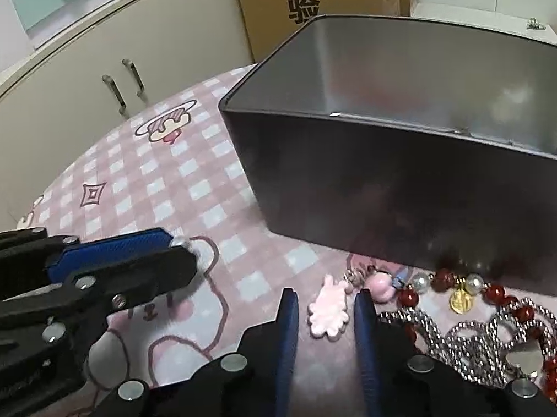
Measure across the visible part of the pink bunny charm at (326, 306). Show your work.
True size ≈ 1.4 cm
Opposite edges: (310, 304), (346, 310)
Apparent size = √((346 - 310)² + (310 - 304)²) = 36 px
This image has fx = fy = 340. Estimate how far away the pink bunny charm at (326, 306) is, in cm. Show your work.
Distance = focal length · true size / apparent size = 340 · 1.4 / 36 = 13.2 cm
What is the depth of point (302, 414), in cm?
10.3
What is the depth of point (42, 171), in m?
0.491
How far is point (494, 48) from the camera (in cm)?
13.5
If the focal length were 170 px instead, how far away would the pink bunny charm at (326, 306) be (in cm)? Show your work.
Distance = focal length · true size / apparent size = 170 · 1.4 / 36 = 6.6 cm
